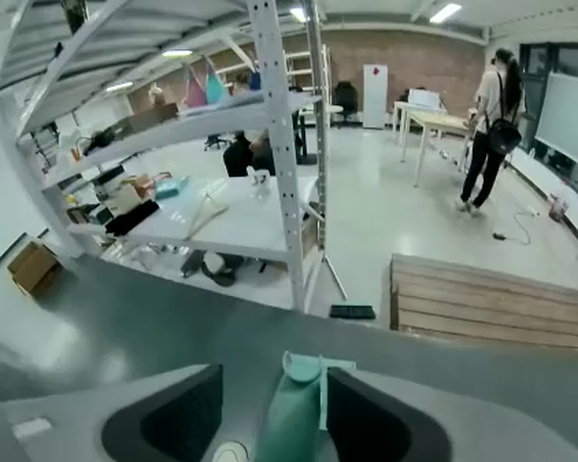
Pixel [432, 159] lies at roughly 119 in from the camera.
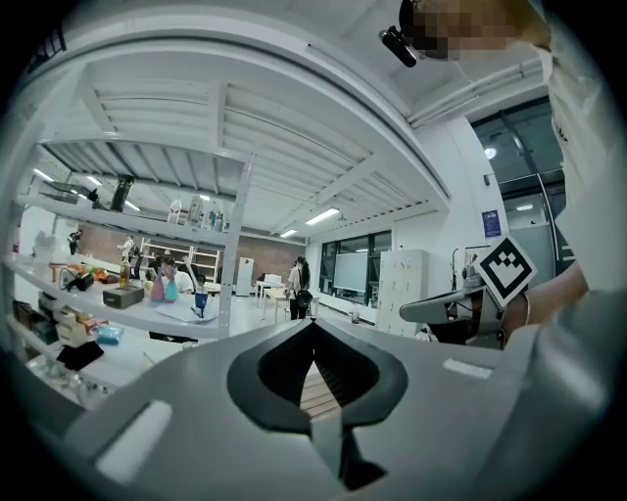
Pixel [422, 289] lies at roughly 93 in from the camera.
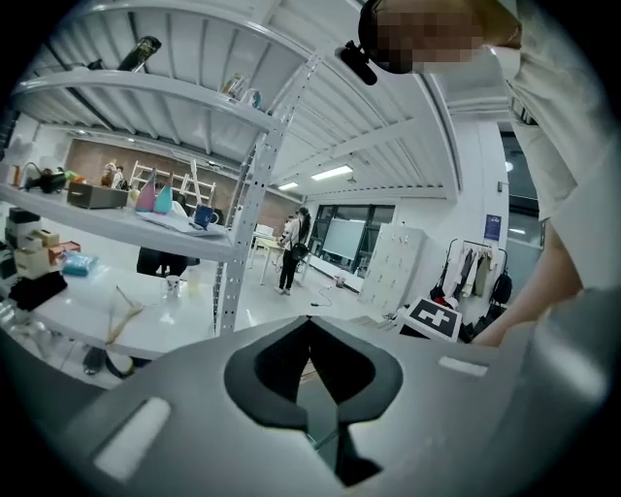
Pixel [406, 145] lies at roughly 71 in from the camera.
